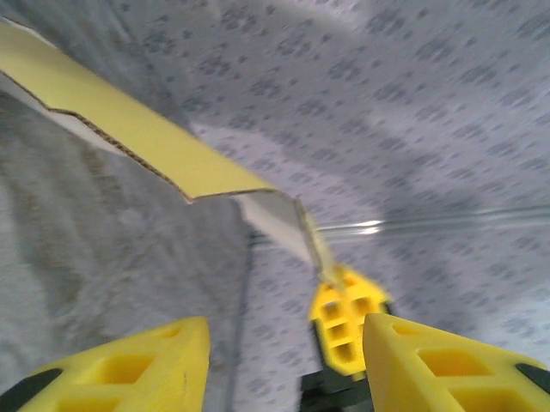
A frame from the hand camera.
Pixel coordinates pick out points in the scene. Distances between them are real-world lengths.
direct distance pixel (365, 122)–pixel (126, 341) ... 58.6 centimeters
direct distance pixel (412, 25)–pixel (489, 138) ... 28.1 centimeters
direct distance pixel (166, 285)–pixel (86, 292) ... 14.5 centimeters
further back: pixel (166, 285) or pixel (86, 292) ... pixel (166, 285)
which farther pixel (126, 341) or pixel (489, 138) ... pixel (489, 138)
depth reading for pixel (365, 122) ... 60.0 centimeters
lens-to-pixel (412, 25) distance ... 45.9 centimeters
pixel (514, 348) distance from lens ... 61.8 centimeters
